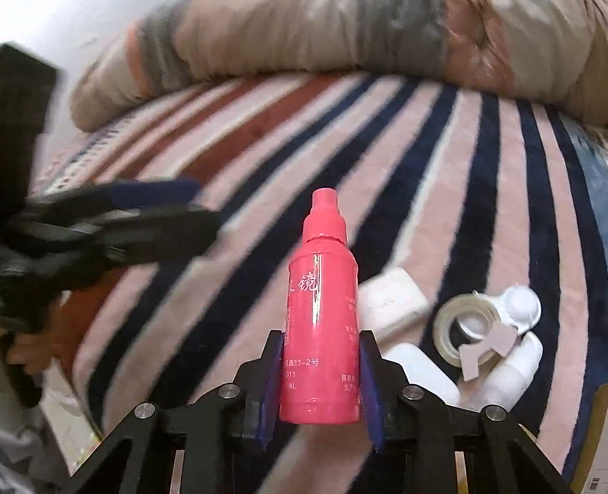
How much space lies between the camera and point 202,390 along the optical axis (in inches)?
6.11

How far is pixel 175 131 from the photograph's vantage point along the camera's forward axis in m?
0.42

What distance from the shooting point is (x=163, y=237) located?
8.5cm

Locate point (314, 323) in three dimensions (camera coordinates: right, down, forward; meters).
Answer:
(0.004, 0.029, 0.105)

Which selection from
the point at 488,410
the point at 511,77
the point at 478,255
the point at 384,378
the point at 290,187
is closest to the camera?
the point at 488,410

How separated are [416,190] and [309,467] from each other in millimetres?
226

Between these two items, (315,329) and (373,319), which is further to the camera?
(373,319)

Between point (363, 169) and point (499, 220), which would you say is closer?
point (499, 220)

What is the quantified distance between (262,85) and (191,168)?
0.905ft

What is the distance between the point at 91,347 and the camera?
0.622 feet

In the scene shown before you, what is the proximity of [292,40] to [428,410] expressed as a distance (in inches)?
22.03

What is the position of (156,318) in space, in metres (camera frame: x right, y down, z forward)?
(-0.117, 0.054, 0.196)

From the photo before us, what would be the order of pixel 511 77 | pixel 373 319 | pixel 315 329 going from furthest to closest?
pixel 511 77, pixel 373 319, pixel 315 329

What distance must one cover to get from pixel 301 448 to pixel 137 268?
21.2 centimetres

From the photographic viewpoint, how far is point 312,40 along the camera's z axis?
0.41m

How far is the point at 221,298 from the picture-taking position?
0.20 meters

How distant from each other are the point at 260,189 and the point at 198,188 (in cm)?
10.9

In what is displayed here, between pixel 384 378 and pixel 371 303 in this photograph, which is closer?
pixel 384 378

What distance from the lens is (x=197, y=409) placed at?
2.57 inches

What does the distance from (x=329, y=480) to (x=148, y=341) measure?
0.16 metres

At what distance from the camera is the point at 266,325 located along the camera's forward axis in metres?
0.18

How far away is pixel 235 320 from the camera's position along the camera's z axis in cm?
18.4

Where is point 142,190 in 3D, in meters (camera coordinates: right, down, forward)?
(-0.097, -0.035, 0.147)
